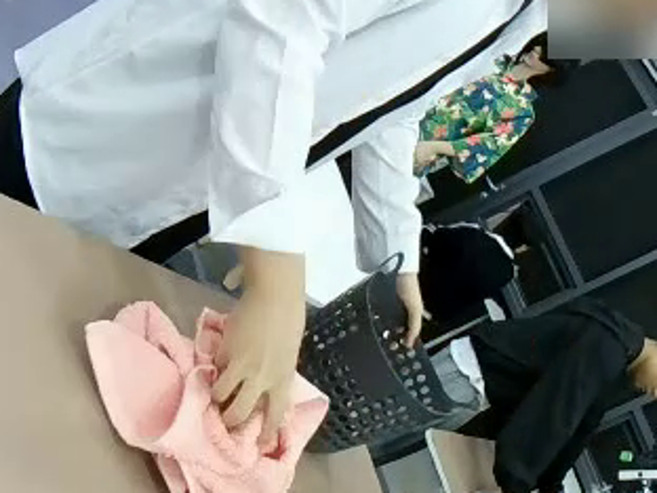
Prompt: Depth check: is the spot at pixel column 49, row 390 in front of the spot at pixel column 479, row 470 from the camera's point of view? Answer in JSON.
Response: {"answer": true}

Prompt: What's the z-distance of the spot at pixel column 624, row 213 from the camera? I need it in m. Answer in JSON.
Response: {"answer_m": 3.89}

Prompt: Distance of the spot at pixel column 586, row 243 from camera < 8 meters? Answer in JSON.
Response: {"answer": true}

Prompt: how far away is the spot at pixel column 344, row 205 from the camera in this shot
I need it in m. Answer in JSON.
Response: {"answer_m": 2.03}

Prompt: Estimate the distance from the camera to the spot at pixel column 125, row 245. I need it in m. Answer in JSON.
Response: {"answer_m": 0.93}

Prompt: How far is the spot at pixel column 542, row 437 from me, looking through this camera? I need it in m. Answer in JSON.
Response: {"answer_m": 1.99}

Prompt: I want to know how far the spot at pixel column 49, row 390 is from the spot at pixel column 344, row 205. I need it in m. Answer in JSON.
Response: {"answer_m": 1.41}

